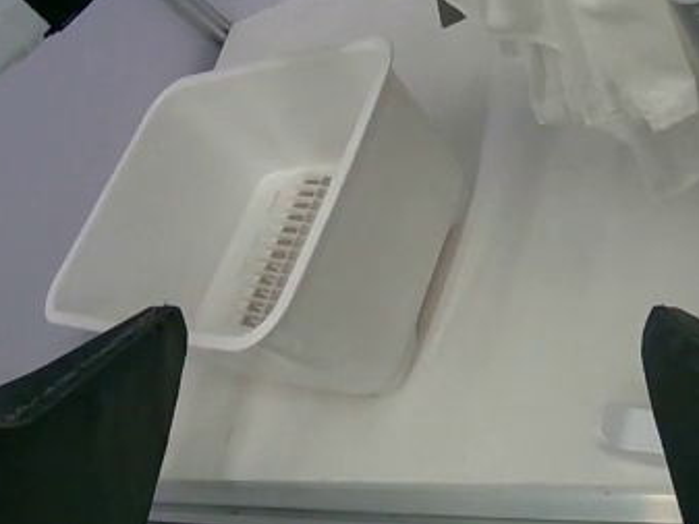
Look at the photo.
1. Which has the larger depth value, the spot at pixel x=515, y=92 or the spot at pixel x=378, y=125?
the spot at pixel x=515, y=92
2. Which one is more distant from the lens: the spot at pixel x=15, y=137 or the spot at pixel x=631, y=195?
the spot at pixel x=15, y=137
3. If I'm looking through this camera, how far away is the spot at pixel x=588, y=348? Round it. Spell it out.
fifty-nine centimetres
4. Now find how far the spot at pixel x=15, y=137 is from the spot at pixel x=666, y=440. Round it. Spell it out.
one hundred centimetres
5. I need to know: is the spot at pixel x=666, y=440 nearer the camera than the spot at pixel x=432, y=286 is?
yes
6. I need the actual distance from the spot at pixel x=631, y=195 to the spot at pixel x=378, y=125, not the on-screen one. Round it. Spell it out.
twenty-one centimetres
